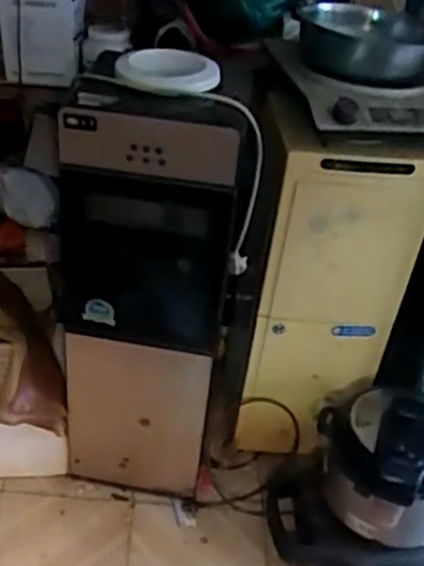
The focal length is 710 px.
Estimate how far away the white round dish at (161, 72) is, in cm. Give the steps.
Edges: (114, 69), (221, 75)
Real size ≈ 17.1 cm
Apparent size = √((221 - 114)² + (75 - 69)²) = 107 px
Depth = focal length · real size / apparent size = 710 · 17.1 / 107 = 113.5 cm
